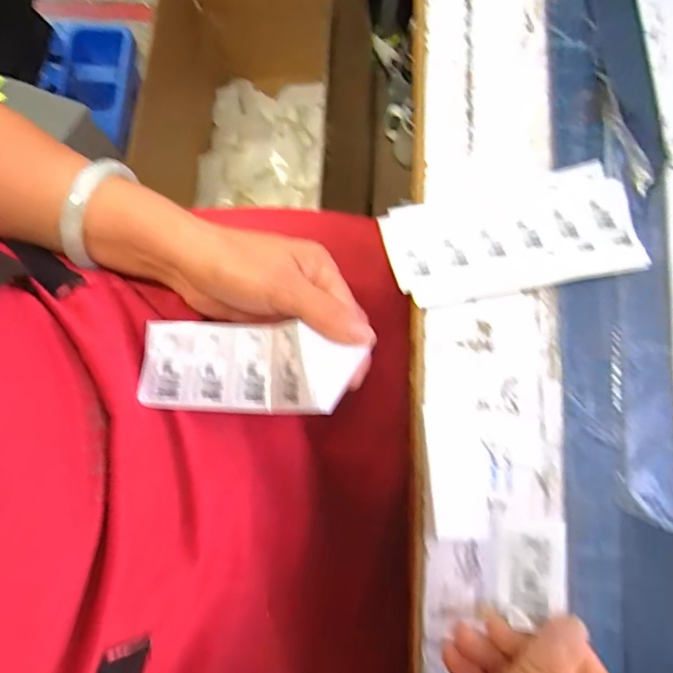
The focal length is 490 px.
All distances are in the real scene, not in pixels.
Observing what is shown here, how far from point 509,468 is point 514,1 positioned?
1.145 feet

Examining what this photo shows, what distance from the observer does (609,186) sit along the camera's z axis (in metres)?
0.327

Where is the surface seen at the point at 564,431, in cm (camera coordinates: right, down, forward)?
(14.5, 6.0, 31.0)

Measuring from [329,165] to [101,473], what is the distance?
0.959 m

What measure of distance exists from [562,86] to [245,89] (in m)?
0.941

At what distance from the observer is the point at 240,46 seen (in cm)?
98.3

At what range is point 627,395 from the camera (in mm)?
313

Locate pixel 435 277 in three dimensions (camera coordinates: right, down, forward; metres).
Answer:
(0.064, -0.038, 0.317)

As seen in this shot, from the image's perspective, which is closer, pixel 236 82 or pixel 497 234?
pixel 497 234

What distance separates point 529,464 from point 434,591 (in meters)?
0.097

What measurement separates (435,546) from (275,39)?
96.7cm

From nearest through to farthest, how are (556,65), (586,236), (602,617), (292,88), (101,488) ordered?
(101,488) < (602,617) < (586,236) < (556,65) < (292,88)

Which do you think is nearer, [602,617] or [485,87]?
[602,617]

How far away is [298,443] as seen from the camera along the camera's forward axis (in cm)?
34.8

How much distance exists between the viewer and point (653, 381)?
31.5 cm

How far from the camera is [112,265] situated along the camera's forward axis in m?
0.305

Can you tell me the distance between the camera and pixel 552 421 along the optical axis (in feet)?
1.023

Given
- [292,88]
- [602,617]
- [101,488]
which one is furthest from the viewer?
[292,88]

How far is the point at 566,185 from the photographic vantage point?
324 mm

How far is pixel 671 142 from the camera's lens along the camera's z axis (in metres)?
0.341

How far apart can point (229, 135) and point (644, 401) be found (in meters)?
0.988

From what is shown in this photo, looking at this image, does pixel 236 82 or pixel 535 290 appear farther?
pixel 236 82

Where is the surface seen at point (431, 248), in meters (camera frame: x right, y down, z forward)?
(0.062, -0.058, 0.320)
